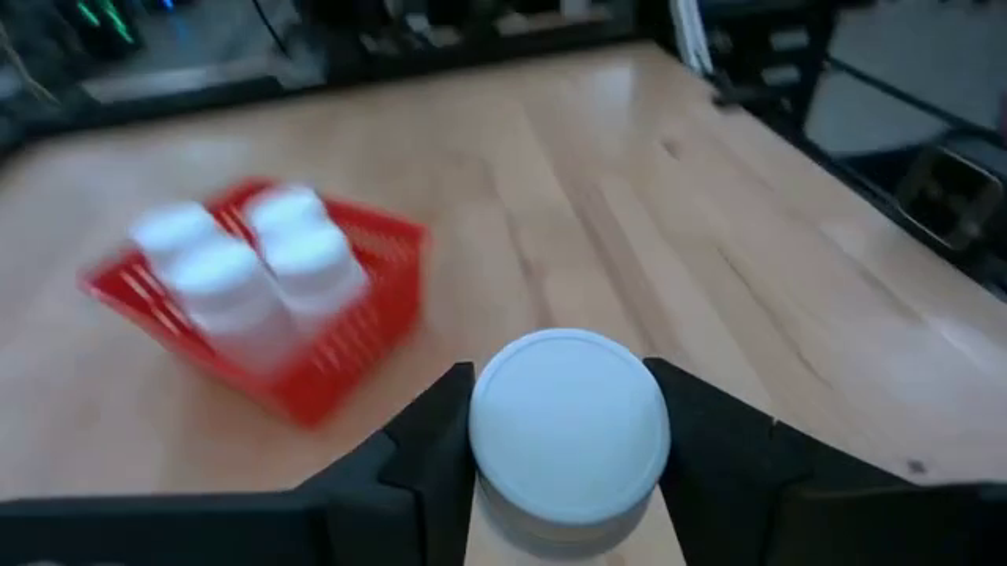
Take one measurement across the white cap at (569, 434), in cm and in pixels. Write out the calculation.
Physical span ≈ 3.4 cm
Edge pixels: (569, 329), (569, 524)
Span in the image = 524 - 329 = 195 px
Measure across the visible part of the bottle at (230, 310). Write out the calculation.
Physical span ≈ 3.8 cm
Edge pixels: (200, 331), (272, 283)
Span in the image = √((272 - 200)² + (331 - 283)²) = 87 px
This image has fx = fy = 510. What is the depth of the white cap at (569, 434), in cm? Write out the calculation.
Distance = focal length · physical span / span in the image = 510 · 3.4 / 195 = 8.9 cm
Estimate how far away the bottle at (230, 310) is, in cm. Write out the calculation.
Distance = focal length · physical span / span in the image = 510 · 3.8 / 87 = 22.3 cm
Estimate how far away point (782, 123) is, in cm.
41.9
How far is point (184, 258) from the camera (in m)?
0.25
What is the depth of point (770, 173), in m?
0.36
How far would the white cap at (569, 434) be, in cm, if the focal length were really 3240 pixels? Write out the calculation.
Distance = focal length · physical span / span in the image = 3240 · 3.4 / 195 = 56.5 cm
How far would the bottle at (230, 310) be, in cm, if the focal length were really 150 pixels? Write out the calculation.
Distance = focal length · physical span / span in the image = 150 · 3.8 / 87 = 6.6 cm
